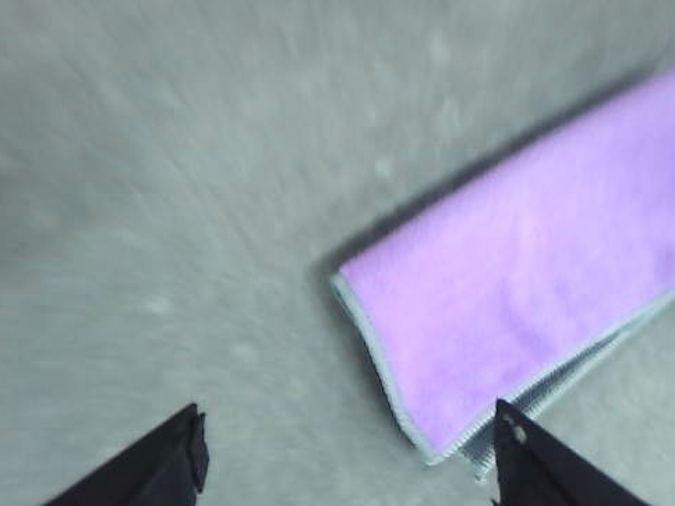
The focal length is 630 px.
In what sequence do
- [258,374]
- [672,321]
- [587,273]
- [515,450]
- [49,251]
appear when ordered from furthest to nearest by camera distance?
[672,321] > [587,273] > [258,374] > [49,251] > [515,450]

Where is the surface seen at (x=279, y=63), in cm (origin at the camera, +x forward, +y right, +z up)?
(30.9, -2.8, 9.1)

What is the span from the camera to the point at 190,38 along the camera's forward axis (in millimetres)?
296

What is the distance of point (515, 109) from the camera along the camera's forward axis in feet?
1.151

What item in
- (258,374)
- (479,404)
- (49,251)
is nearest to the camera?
(49,251)

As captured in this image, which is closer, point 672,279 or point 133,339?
point 133,339

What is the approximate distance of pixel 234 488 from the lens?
0.304 meters

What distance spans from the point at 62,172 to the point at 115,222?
3.0cm

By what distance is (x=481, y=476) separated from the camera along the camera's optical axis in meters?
0.321

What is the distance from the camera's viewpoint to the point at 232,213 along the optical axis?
0.303 meters

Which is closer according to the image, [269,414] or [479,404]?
[269,414]

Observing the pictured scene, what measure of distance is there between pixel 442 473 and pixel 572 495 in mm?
263

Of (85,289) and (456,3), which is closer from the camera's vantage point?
(85,289)

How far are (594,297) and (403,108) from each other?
153 mm

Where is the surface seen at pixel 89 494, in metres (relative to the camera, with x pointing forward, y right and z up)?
(0.089, -0.035, -0.034)

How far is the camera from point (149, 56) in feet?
0.954

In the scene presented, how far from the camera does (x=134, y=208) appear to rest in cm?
28.9

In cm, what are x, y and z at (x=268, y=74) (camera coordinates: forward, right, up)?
(30.8, -3.3, 8.6)

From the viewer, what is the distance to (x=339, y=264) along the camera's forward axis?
0.319m

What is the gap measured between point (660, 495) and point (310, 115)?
311 mm

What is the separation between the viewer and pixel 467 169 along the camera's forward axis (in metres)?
0.341

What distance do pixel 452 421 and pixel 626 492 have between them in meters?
0.238

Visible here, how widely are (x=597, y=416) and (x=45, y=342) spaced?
11.81 inches
